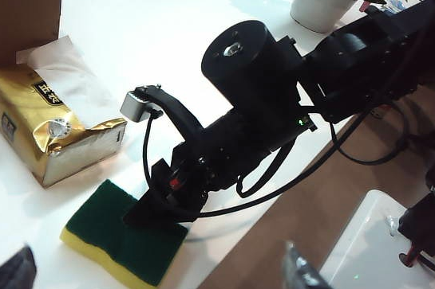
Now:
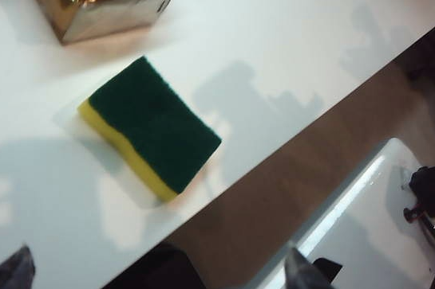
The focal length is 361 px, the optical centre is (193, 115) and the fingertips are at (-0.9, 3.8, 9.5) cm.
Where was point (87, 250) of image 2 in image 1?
out of view
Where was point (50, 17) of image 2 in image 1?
[31, 170]
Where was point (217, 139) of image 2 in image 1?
[183, 229]
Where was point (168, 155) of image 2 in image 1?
[139, 254]
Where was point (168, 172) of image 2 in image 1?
[143, 269]
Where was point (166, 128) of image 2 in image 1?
[135, 232]
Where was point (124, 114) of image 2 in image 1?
[96, 230]
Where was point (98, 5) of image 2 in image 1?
[64, 151]
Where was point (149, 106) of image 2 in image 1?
[117, 218]
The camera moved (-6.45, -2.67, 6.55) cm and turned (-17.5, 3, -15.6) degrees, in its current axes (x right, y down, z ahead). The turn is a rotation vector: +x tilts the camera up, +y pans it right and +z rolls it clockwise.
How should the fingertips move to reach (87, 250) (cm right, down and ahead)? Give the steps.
Same point in image 1: out of view, so can't triangulate
Depth: about 25.4 cm
Right of the camera = (x - centre x) * depth / focal length = (87 - 193) * 25.4 / 361 = -7.5 cm
Down from the camera = (y - centre y) * depth / focal length = (250 - 115) * 25.4 / 361 = 9.5 cm
Offset = (right, down, depth) - fingertips = (-7.5, 9.5, 25.4) - (-0.9, 3.8, 9.5) = (-6.6, 5.7, 15.9) cm
Is that point where the fingertips would close? no
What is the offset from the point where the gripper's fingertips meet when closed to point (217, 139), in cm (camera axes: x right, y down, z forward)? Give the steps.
Same point in image 1: (183, 229)
Lens distortion: small
With the camera's turn undone = (183, 229) rotated by (17.5, -3, 15.6) degrees = (151, 108)
Disparity in x = 151 - 217 = -66 px
Pixels from centre = 151 - 193 = -42 px
Depth = (focal length * move right - pixels from centre * move ahead) / disparity = (361 * (-6.45) - (-42) * 6.55) / (-66) = (-2328.45 - (-275.1)) / (-66) = -2053.35 / (-66) = 31.1 cm
Right of the camera = (x - centre x) * depth / focal length = (217 - 193) * 31.1 / 361 = 2.1 cm
Down from the camera = (y - centre y) * depth / focal length = (139 - 115) * 31.1 / 361 = 2.1 cm
Offset = (right, down, depth) - fingertips = (2.1, 2.1, 31.1) - (-0.9, 3.8, 9.5) = (3.0, -1.7, 21.6) cm
Is that point where the fingertips would close? no
